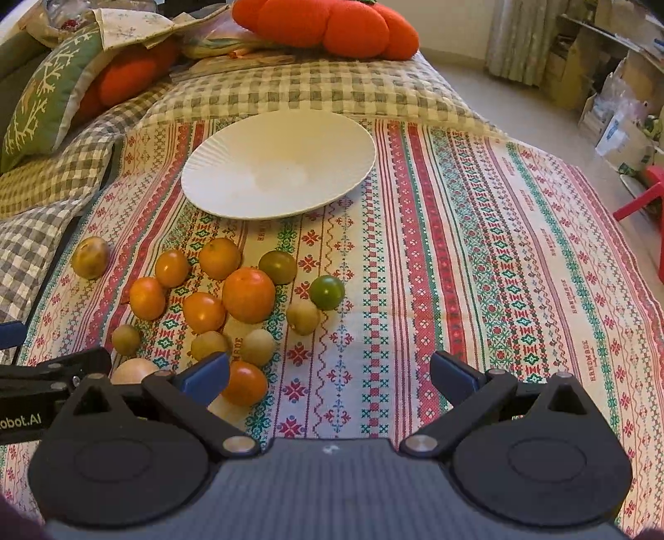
the spot at pixel (384, 408) z distance from camera:
20.3 centimeters
range delta the white ribbed plate seen at (206, 166) minus the brownish round fruit seen at (90, 256):
6.2 centimeters
the spot at pixel (389, 310) depth (from camera):
24.6 centimeters
camera range to the spot at pixel (506, 58):
140.0 centimeters
the spot at pixel (401, 344) distance from lens:
23.1 centimeters
sensor-to-spot at pixel (206, 252) distance:
25.6 centimeters
farther from lens, the spot at pixel (259, 204) or the spot at pixel (238, 128):
The spot at pixel (238, 128)
